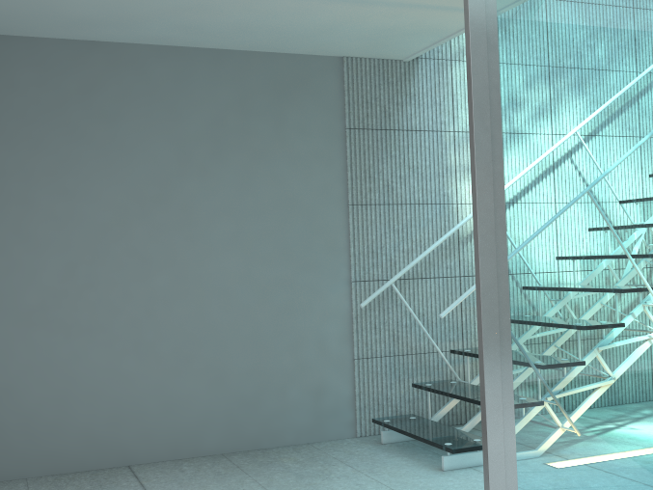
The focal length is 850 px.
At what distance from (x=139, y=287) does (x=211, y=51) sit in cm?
122

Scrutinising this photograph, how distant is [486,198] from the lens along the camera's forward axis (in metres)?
2.50

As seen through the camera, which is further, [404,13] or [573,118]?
[404,13]

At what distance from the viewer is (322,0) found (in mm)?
3521

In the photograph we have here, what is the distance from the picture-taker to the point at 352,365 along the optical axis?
14.7ft

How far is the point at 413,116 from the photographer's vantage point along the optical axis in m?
4.64

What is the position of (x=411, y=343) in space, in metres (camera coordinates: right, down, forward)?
(0.46, 0.53, 4.60)

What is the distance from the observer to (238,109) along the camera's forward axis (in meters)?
4.30

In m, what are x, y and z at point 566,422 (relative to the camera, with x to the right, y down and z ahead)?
(0.73, 0.54, 2.59)

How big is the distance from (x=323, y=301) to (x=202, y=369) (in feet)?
2.33

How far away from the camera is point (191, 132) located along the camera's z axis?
13.8ft

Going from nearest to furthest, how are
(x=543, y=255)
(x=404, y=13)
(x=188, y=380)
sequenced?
(x=543, y=255) < (x=404, y=13) < (x=188, y=380)

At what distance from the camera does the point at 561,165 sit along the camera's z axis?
2.61 m

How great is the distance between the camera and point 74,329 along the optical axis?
399 cm

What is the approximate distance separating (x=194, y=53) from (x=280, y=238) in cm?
102

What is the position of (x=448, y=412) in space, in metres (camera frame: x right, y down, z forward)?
(0.67, 0.91, 4.67)

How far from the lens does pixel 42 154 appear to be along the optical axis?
156 inches

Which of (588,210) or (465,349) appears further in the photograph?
(465,349)

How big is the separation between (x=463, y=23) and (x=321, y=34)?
2.20 ft

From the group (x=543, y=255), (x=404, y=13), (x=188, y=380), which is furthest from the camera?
(x=188, y=380)

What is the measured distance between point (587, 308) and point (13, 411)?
2.60 metres

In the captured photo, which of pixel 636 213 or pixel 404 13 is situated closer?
pixel 636 213

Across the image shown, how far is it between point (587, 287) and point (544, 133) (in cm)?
50
